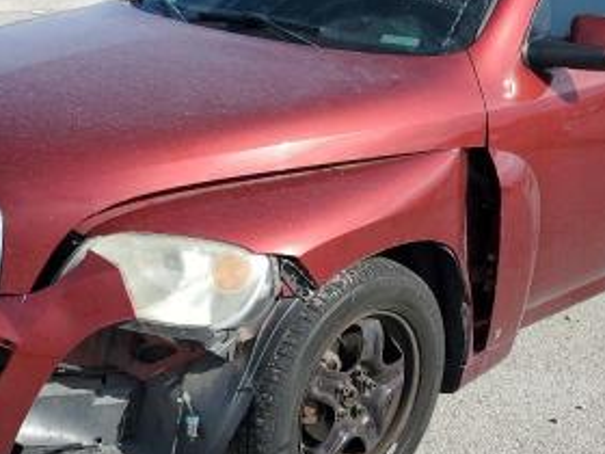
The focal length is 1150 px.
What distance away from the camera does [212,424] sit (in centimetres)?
284

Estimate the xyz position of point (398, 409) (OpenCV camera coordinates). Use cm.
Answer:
(28, 53, 338)

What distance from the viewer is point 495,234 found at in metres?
3.44

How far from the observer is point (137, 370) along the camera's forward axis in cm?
291

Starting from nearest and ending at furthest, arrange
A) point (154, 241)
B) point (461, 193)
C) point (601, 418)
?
point (154, 241) < point (461, 193) < point (601, 418)

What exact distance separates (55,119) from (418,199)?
3.32ft

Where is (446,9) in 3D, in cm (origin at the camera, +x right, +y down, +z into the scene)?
(46, -70, 365)

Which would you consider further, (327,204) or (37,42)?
(37,42)

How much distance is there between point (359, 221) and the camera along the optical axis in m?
3.01

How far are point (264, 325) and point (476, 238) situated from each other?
89cm

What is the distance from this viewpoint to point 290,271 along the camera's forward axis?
291 centimetres

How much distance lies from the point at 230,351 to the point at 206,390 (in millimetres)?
115

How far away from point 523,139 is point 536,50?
0.99 feet

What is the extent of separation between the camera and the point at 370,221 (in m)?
3.03

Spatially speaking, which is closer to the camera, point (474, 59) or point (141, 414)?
point (141, 414)

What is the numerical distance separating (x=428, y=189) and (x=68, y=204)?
1025mm

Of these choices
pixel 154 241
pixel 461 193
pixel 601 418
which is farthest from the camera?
pixel 601 418

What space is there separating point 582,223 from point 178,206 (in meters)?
1.62

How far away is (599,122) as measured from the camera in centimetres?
383

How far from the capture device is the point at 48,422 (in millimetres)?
2853

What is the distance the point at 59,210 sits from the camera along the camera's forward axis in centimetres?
281

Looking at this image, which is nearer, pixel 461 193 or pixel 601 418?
pixel 461 193

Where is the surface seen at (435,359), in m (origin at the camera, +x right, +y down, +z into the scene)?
(0.39, 0.39, 3.36)
